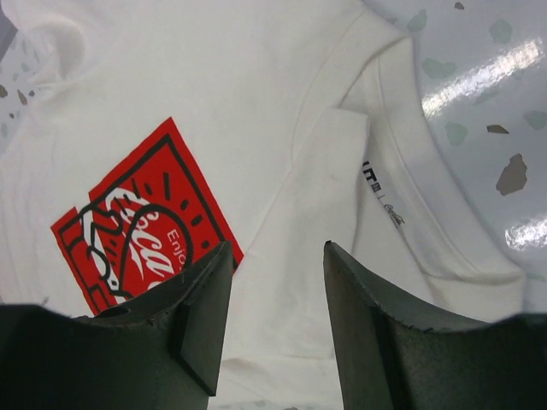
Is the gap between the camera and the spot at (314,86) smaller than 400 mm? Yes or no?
yes
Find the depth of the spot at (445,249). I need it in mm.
205
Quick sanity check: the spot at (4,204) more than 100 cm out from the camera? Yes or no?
no
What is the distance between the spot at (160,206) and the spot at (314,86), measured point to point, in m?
0.179
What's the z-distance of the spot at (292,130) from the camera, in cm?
23.3
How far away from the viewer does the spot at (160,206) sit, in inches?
12.3
